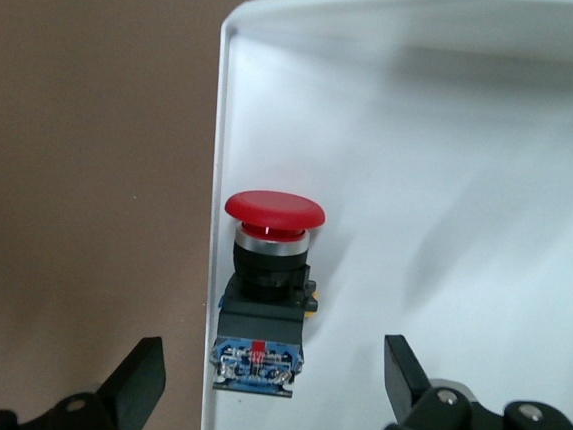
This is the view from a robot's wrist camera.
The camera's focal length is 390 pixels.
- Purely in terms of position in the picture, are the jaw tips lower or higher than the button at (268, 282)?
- Lower.
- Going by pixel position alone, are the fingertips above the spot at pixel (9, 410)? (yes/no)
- Yes.
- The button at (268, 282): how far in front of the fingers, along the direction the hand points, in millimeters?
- 78 mm.
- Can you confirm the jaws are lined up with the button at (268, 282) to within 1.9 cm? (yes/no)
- Yes.
